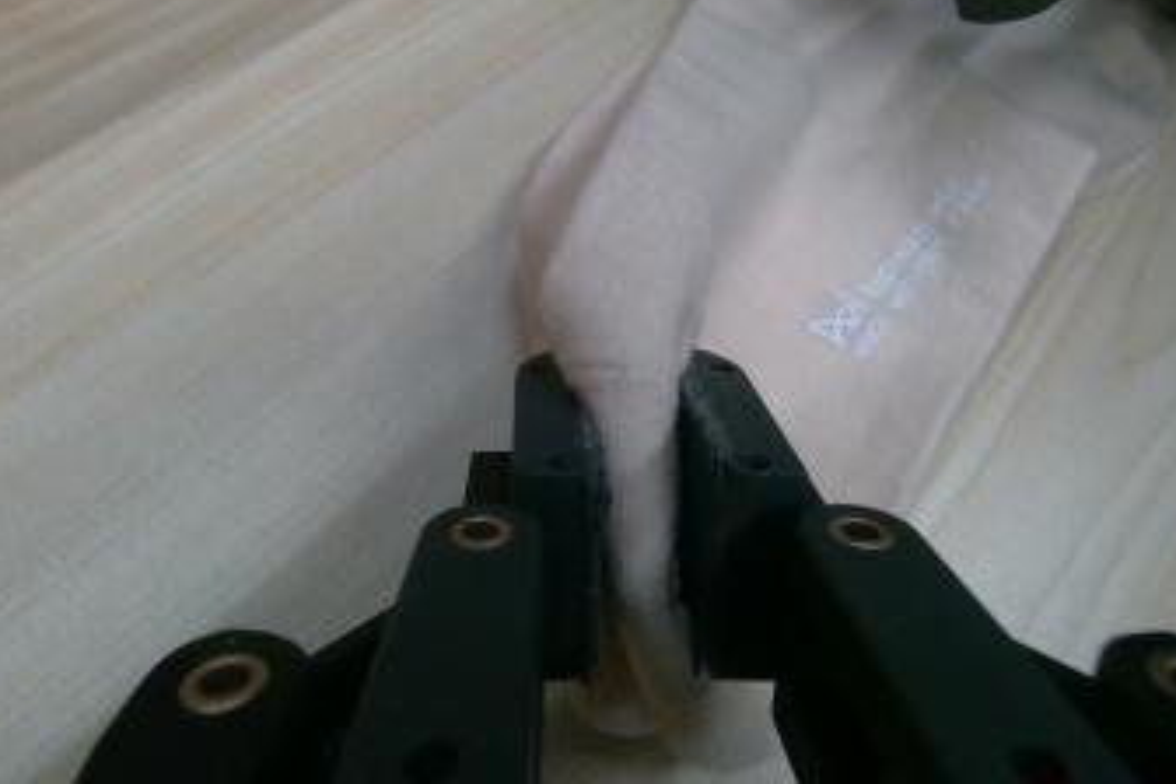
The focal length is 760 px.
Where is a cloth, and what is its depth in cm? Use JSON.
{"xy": [806, 190], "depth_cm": 13.1}
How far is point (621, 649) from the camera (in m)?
0.084
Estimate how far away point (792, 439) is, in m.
0.106
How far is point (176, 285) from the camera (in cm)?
11.9
